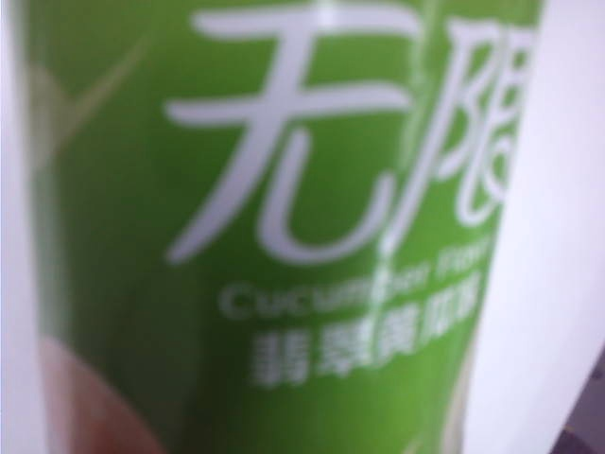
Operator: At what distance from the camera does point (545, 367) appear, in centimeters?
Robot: It's roughly 22 centimeters from the lens.
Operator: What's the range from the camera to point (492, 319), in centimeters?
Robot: That's 20 centimeters.
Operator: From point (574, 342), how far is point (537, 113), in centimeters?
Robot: Best guess: 12 centimeters.
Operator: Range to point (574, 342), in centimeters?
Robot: Approximately 22 centimeters.
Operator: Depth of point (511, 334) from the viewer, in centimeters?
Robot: Looks like 21 centimeters.
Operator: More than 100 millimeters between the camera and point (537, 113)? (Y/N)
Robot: Y
